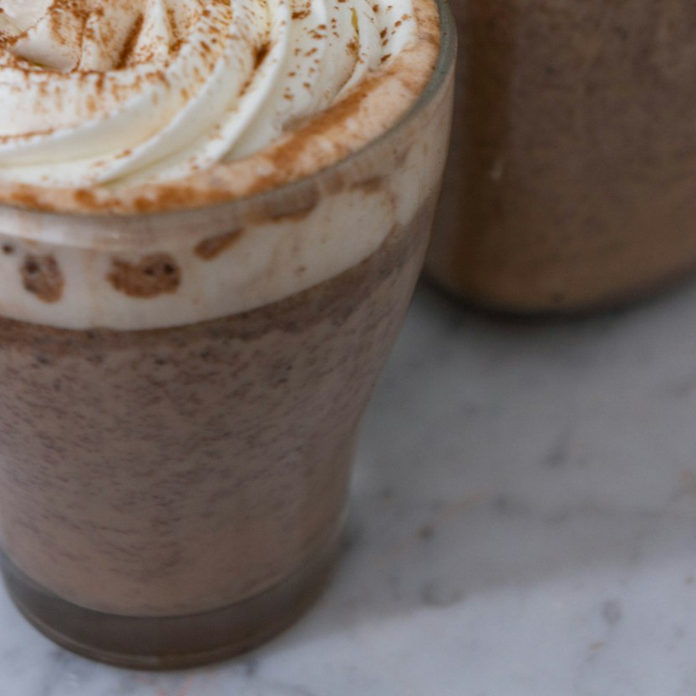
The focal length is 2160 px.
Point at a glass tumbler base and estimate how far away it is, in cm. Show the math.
Pixel: (170, 631)
Opposite edges: (28, 621), (315, 598)
Span in the image = sqrt((315 - 28)^2 + (621 - 598)^2) = 288 px
Actual span ≈ 4.6 cm
Depth = focal length * actual span / span in the image = 2160 * 4.6 / 288 = 34.5 cm
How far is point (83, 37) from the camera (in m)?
0.31
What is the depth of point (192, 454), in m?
0.31
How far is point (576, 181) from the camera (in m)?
0.38
